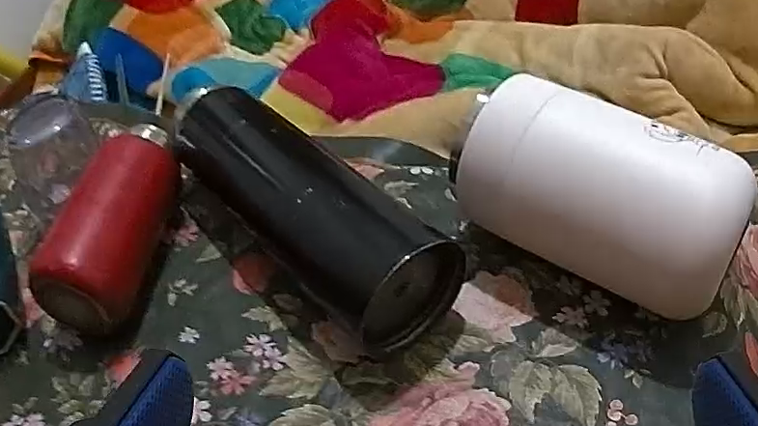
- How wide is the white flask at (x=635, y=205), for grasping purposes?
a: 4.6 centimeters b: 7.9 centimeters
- b
